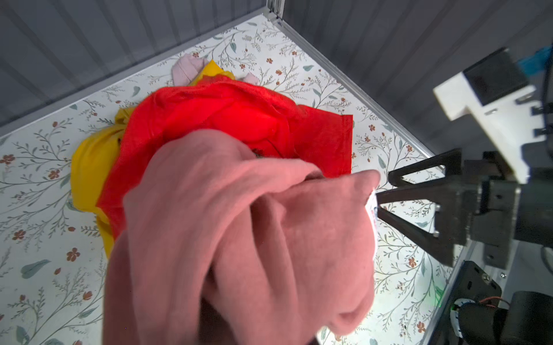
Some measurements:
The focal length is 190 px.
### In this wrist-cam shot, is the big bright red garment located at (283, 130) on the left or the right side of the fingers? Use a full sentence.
With the gripper as reference, the big bright red garment located at (283, 130) sits to the right.

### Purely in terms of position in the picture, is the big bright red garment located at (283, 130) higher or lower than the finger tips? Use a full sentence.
The big bright red garment located at (283, 130) is higher in the picture.

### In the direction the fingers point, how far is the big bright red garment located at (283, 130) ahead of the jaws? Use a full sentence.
The big bright red garment located at (283, 130) lies ahead of the gripper tips, along the gripper axis, by 25.5 centimetres.

